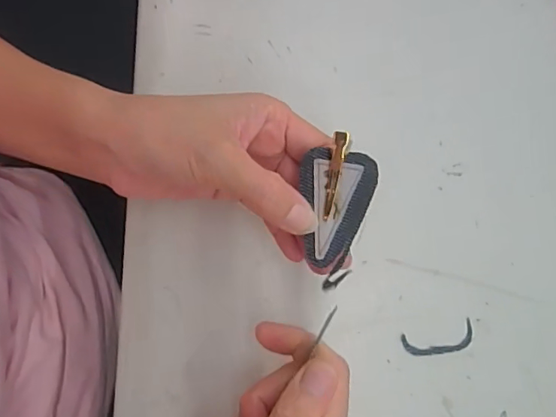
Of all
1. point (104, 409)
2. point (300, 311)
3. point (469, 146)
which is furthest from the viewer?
point (104, 409)

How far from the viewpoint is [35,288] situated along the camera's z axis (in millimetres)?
364

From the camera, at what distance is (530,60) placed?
13.21 inches

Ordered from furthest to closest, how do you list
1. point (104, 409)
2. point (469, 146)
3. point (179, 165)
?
1. point (104, 409)
2. point (469, 146)
3. point (179, 165)

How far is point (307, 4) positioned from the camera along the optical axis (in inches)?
13.25

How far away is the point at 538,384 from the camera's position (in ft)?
0.957

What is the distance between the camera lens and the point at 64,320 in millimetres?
374

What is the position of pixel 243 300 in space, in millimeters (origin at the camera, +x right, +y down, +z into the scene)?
(-21, 56, 294)

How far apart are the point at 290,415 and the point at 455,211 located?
17.2 cm

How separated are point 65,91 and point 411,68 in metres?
0.221

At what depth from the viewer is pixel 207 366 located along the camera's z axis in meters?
0.292

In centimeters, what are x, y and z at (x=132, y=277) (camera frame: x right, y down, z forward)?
(-9.1, 4.3, 30.6)

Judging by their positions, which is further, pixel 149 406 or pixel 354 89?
pixel 354 89

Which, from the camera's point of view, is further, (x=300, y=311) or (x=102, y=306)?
(x=102, y=306)

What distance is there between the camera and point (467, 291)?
30.1 centimetres

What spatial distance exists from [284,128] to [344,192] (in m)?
0.048

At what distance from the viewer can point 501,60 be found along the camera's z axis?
0.335 meters

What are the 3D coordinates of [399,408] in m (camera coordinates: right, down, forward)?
(0.073, 0.120, 0.289)

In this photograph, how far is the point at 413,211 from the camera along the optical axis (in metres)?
0.311

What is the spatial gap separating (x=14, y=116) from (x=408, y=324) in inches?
10.39

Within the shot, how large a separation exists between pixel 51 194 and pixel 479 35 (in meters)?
0.378

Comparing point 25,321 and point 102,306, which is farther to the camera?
point 102,306
